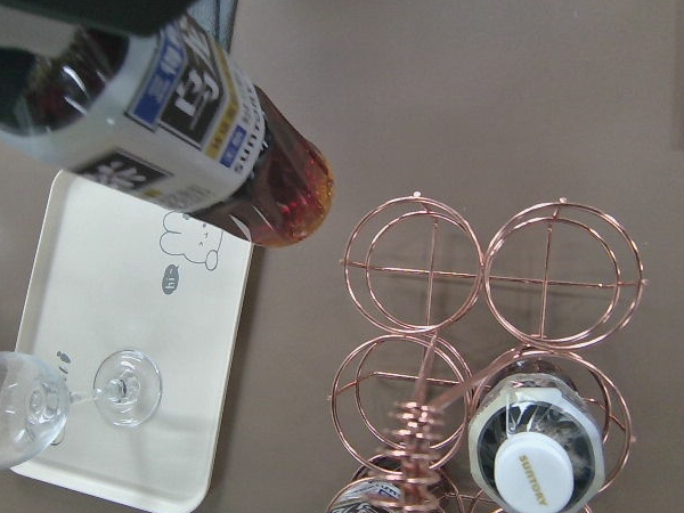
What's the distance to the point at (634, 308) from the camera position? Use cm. The depth is 40.9 cm.
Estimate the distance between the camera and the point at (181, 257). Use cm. Approximately 49.9 cm.
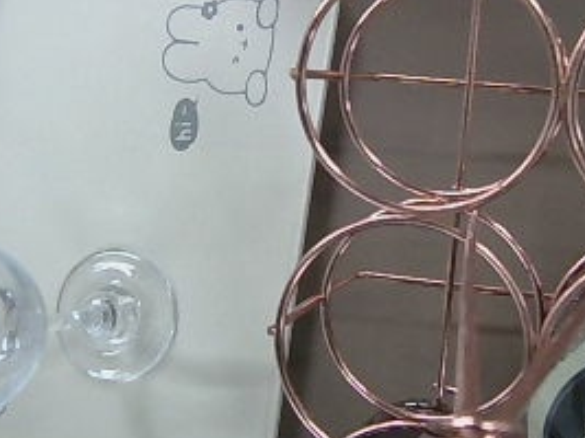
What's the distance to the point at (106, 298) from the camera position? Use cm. The depth is 54.9 cm.
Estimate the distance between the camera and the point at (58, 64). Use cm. Approximately 57.1 cm.
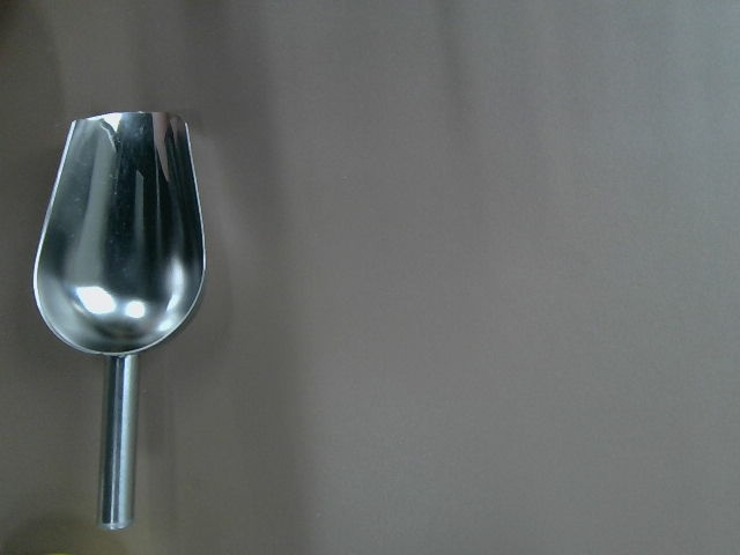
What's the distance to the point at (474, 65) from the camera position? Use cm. The depth is 32.9 cm.
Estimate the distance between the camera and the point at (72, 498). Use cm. Approximately 35.4 cm.
